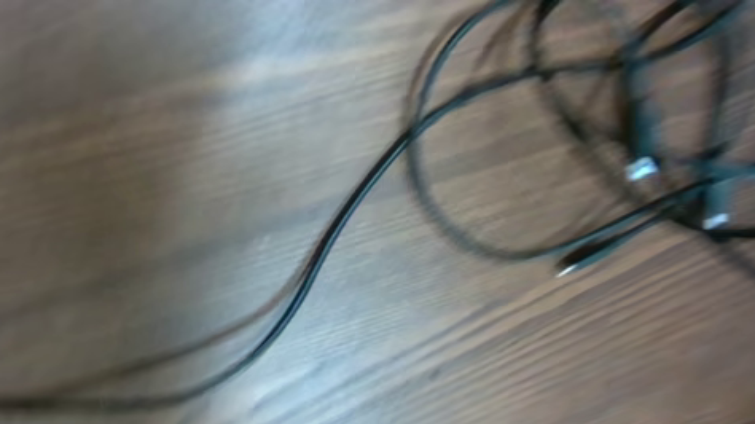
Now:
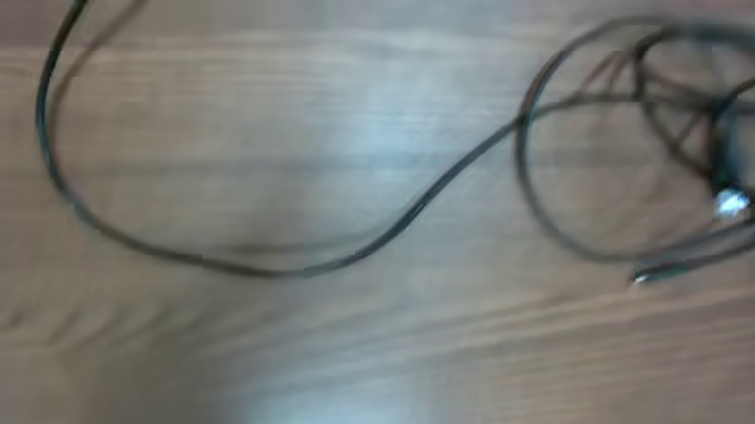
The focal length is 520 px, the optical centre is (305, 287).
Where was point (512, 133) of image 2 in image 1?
[399, 152]
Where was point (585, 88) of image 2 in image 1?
[475, 76]
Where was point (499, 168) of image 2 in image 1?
[393, 196]
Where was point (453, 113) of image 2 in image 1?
[323, 151]
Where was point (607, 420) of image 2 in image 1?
[553, 397]
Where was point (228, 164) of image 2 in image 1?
[72, 288]
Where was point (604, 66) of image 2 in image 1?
[493, 43]
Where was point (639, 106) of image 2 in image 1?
[538, 79]
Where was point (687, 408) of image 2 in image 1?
[625, 363]
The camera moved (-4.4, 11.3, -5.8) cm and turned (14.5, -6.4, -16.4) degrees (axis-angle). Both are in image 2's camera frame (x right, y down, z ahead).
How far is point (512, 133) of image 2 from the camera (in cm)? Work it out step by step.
In image 1: (399, 152)
Lens distortion: small
Corrected for the turn = (399, 152) rotated by (-14.5, 6.4, 16.4) degrees = (473, 323)
Disparity in y = 323 - 133 = 190 px
Pixels from centre = 323 - 287 = 36 px
Depth = (focal length * move down - pixels from centre * move ahead) / disparity = (520 * 11.3 - 36 * (-5.8)) / 190 = (5876 - (-208.8)) / 190 = 6084.8 / 190 = 32.0 cm
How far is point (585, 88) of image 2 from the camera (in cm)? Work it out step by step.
In image 1: (475, 76)
Lens distortion: small
Corrected for the turn = (475, 76) rotated by (-14.5, 6.4, 16.4) degrees = (565, 273)
Disparity in y = 273 - 88 = 185 px
Pixels from centre = 273 - 287 = -14 px
Depth = (focal length * move down - pixels from centre * move ahead) / disparity = (520 * 11.3 - (-14) * (-5.8)) / 185 = (5876 - 81.2) / 185 = 5794.8 / 185 = 31.3 cm
